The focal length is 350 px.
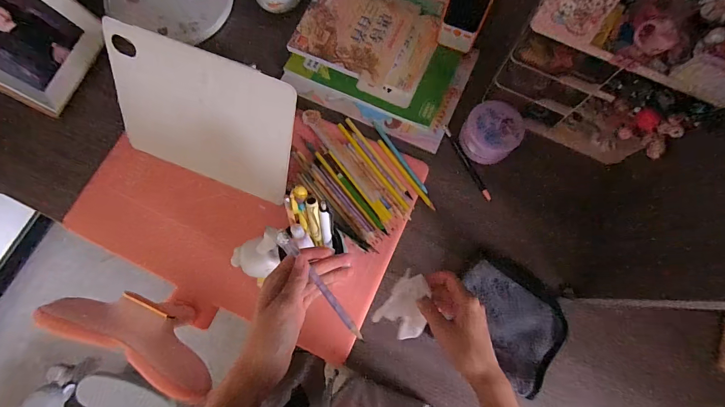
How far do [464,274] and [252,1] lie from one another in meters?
0.603

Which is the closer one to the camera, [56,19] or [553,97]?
[553,97]

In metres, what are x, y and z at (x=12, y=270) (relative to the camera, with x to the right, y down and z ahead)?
(-1.205, 0.230, 1.189)

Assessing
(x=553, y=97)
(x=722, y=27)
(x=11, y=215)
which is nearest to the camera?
(x=722, y=27)

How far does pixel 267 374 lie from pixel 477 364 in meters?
0.194

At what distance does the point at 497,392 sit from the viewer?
31.8 centimetres

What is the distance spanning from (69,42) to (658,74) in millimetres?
828

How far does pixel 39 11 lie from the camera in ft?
1.736

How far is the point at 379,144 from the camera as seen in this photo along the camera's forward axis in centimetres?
55.0

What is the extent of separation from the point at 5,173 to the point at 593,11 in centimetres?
89.5

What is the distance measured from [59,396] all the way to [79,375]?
0.212 feet

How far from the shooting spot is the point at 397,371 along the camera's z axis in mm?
480

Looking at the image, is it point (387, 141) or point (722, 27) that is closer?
point (722, 27)

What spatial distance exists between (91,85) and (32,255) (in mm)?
1023

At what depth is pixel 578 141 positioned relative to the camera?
0.542 metres

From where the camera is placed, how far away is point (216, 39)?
62.0 cm

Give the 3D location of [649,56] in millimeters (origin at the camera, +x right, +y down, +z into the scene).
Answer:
(315, -161, 379)

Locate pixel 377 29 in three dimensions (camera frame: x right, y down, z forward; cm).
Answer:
(2.4, -28.1, 55.6)

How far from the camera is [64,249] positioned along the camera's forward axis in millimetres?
1292

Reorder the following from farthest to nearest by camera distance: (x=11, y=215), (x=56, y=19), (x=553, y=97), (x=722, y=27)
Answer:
(x=11, y=215) → (x=56, y=19) → (x=553, y=97) → (x=722, y=27)

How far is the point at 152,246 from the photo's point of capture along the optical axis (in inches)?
20.69

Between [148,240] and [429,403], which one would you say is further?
[148,240]

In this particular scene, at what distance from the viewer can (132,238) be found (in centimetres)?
52.1
